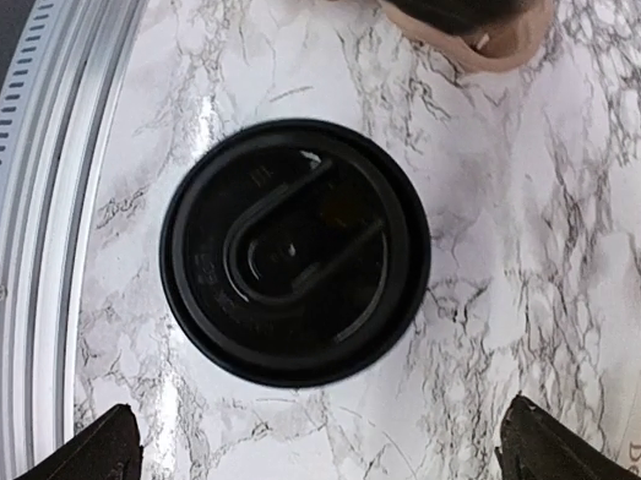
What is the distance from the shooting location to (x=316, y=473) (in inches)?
8.97

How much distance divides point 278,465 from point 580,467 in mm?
204

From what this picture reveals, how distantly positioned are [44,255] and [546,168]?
34.1cm

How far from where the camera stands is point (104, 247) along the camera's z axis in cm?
24.6

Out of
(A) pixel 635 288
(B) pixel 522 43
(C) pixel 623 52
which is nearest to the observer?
(B) pixel 522 43

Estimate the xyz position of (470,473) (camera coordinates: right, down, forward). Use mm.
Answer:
(92, 146, 225)

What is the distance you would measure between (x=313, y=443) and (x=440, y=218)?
0.153m

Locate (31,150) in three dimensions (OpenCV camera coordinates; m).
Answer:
(-0.214, -0.064, 0.258)

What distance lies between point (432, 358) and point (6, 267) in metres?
0.296

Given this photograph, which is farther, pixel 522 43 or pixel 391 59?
pixel 391 59

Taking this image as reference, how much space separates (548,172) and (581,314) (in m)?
0.094

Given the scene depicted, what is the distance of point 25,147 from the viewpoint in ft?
0.848

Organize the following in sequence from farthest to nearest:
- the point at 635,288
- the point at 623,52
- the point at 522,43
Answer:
the point at 623,52, the point at 635,288, the point at 522,43

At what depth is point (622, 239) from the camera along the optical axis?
23.8 cm

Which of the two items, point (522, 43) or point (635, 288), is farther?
point (635, 288)

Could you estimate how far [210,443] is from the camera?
231mm

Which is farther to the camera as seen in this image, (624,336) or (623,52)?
(623,52)

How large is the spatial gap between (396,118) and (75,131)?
22.1 centimetres

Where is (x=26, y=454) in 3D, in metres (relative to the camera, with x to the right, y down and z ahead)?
(-0.216, 0.162, 0.233)

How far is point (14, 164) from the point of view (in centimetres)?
25.8

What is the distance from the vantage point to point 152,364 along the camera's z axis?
0.237m

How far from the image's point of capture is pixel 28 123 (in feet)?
0.856

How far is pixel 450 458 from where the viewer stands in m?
0.226
